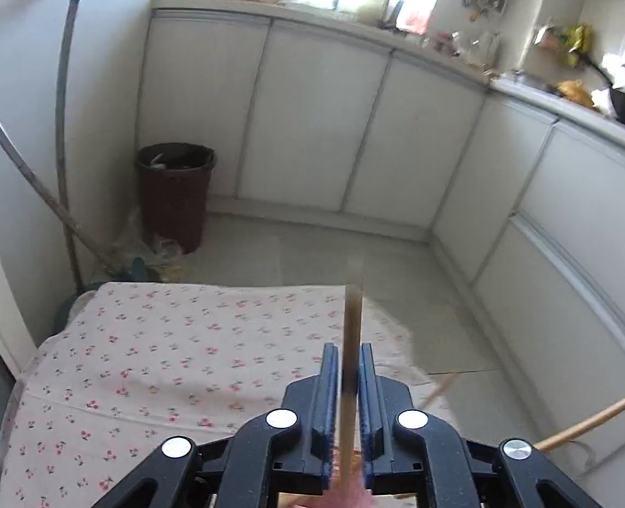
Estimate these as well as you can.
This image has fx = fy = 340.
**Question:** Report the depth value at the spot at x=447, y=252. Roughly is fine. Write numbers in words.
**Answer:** one hundred twenty-five centimetres

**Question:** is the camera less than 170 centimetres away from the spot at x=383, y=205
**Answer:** yep

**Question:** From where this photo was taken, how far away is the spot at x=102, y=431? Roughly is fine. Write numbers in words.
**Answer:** thirty centimetres

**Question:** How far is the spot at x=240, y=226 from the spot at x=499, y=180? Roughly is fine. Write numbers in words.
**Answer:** ninety-three centimetres

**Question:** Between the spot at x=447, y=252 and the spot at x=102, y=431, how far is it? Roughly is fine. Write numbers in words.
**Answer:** one hundred twenty-five centimetres

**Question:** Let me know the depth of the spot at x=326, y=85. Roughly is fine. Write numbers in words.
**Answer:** one hundred one centimetres

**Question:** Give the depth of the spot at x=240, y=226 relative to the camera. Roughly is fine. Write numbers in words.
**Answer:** one hundred twenty-four centimetres

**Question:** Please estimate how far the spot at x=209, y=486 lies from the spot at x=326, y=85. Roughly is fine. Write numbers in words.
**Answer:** one hundred twelve centimetres

